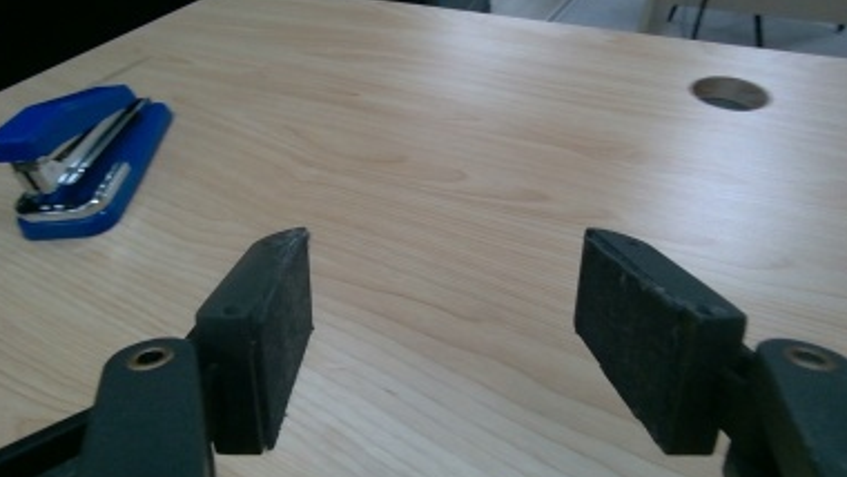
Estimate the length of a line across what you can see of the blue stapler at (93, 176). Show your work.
Real size ≈ 7.8 cm
Edges: (67, 96), (110, 225)
Apparent size = √((110 - 67)² + (225 - 96)²) = 136 px
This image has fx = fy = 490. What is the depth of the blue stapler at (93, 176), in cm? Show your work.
Depth = focal length × real size / apparent size = 490 × 7.8 / 136 = 28.1 cm
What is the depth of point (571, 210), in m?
0.266
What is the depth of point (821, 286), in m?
0.218
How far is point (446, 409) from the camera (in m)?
0.189
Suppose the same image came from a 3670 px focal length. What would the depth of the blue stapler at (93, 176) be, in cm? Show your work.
Depth = focal length × real size / apparent size = 3670 × 7.8 / 136 = 210.5 cm
